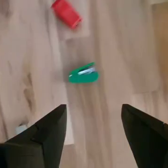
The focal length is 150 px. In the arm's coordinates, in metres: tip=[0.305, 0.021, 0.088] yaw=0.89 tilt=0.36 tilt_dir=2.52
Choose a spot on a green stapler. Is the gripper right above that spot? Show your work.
Green stapler: pixel (83, 74)
Where the gripper would land: (91, 97)
Error right in the picture ≈ -0.012 m
Error up in the picture ≈ 0.030 m
Picture right, in the arm's axes = (cos(yaw), sin(yaw)) = (cos(0.89), sin(0.89)) = (0.629, 0.777)
Picture up, in the arm's axes = (-sin(yaw), cos(yaw)) = (-0.777, 0.629)
Move = error right × picture right + error up × picture up = -0.012 × (0.629, 0.777) + 0.030 × (-0.777, 0.629) = (-0.031, 0.010) m
Target = tip + move = (0.305, 0.021) + (-0.031, 0.010) = (0.274, 0.031) m
Length of the move = √((-0.031)² + 0.010²) = 0.033 m
Lined up (within 0.02 m)? 0.033 ≥ 0.02, so no
